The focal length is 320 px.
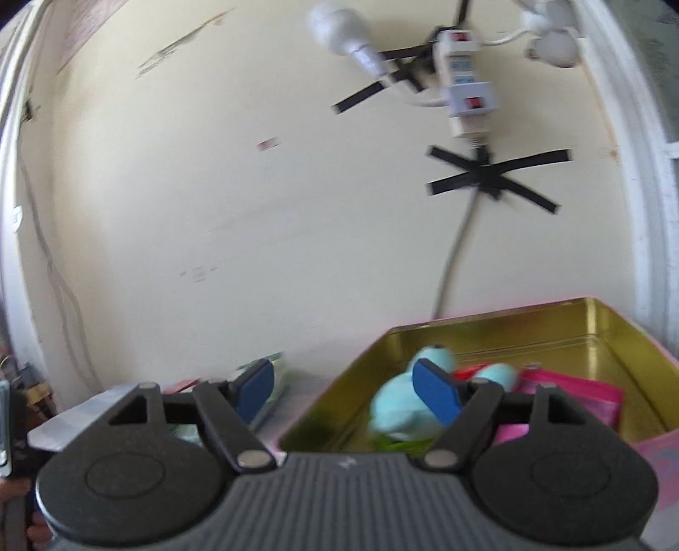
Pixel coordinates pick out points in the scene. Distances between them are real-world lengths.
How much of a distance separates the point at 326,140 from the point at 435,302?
289mm

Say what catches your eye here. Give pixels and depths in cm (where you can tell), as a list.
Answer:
- pink purse (575, 391)
- gold-lined tin (531, 326): 37.7 cm
- turquoise plush toy (403, 407)

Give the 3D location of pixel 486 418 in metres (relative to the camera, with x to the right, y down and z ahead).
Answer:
(0.036, 0.032, 0.071)

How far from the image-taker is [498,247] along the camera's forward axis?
41.1 cm

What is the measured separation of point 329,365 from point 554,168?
0.473 meters

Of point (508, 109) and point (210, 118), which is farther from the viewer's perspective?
point (210, 118)

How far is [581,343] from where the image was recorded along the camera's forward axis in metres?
0.344

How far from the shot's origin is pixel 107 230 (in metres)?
0.574

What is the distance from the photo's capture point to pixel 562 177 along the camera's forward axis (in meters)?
0.365

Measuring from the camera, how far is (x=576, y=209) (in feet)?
1.210

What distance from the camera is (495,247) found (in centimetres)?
41.2

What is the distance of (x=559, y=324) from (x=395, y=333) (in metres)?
0.239

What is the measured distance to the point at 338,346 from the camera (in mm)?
499

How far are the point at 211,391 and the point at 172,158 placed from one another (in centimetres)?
58.1

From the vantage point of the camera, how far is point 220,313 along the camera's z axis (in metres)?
0.539

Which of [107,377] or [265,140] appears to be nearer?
[265,140]

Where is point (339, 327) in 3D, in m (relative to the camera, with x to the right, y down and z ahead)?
(-0.013, 0.053, 0.492)

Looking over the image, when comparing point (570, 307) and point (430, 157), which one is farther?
point (430, 157)
